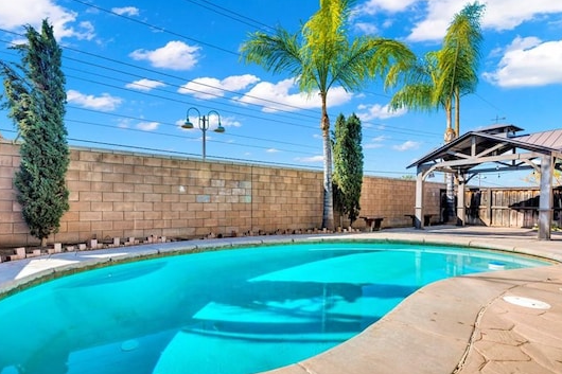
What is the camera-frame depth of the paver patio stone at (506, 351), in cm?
189.2
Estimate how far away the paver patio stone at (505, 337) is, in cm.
210.5
